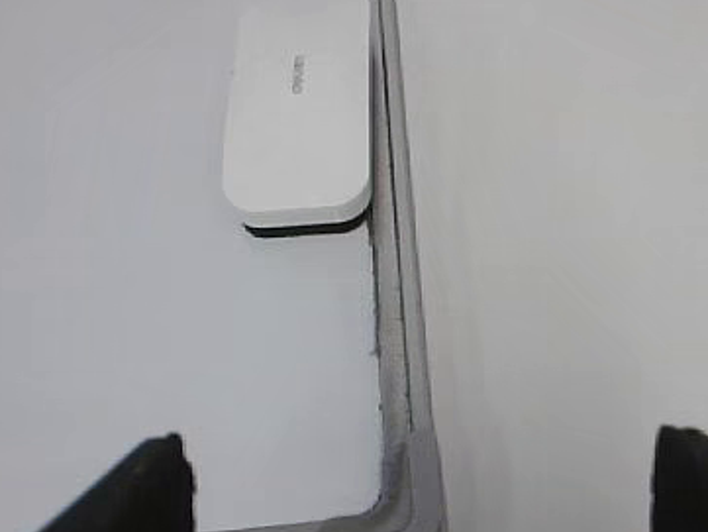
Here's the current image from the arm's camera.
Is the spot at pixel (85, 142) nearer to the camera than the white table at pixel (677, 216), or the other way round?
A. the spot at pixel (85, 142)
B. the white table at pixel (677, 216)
B
